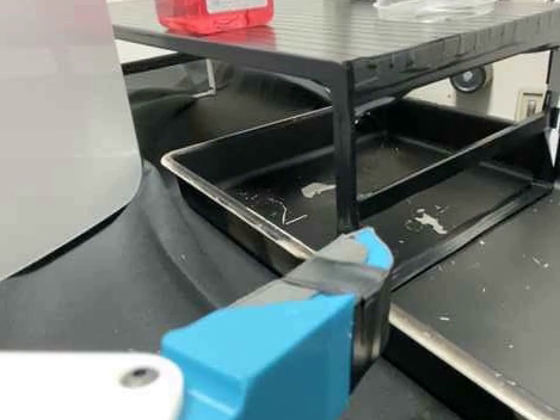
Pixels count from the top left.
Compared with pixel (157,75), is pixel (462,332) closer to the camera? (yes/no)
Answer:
Yes.
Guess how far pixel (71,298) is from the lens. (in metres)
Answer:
0.363 m.
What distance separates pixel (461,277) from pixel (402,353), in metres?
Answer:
0.109 m.
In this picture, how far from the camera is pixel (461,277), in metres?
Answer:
0.351 m.
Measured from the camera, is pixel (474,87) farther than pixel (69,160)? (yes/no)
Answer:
Yes.
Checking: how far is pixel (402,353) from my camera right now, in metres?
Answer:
0.263 m.
